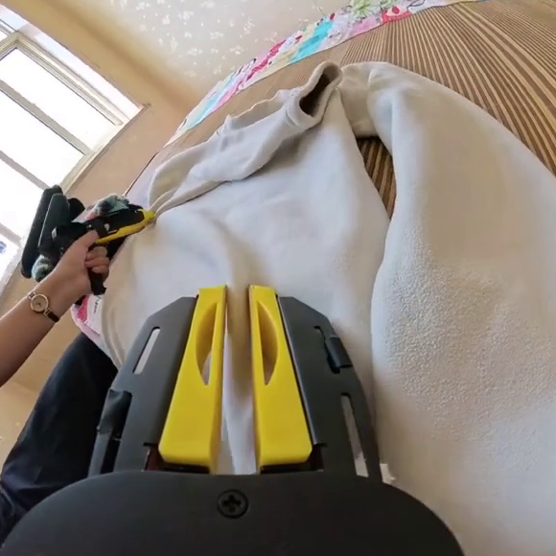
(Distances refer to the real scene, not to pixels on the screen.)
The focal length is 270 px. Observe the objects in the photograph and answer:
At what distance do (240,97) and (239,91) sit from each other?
0.340 feet

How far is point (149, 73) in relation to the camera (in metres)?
1.694

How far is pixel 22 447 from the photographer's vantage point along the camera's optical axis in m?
0.252

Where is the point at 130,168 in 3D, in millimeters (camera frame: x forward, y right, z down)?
(1729, -1072, -850)

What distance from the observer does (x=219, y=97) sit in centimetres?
123.5

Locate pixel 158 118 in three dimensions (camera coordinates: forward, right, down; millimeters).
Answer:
(1837, -917, -1327)

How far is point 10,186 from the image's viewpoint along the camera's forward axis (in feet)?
4.125

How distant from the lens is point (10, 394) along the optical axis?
1.058 m

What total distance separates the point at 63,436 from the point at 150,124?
223.1 cm

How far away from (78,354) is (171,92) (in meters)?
2.289

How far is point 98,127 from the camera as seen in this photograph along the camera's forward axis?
5.564ft

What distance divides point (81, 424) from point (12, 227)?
6.361 feet

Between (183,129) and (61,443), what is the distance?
151.2 cm

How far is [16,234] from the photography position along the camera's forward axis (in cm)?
129.8

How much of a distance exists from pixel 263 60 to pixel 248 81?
35.9 cm

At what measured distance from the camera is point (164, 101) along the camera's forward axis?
184.6cm

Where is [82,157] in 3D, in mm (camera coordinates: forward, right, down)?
(1615, -1468, -980)

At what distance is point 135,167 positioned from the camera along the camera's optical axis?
5.744ft
